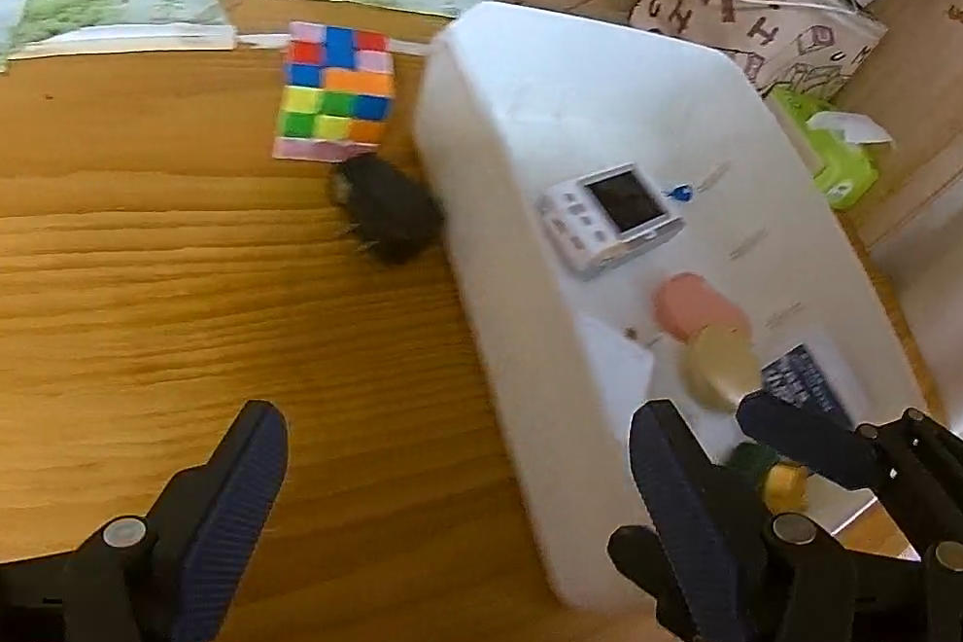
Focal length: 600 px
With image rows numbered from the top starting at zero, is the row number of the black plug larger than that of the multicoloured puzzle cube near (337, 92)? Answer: yes
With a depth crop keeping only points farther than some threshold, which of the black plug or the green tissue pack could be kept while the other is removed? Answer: the green tissue pack
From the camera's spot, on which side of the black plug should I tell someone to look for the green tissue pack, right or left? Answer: right
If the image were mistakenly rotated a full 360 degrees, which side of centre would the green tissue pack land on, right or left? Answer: right
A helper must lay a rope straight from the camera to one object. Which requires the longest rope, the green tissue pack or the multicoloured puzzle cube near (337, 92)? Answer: the green tissue pack
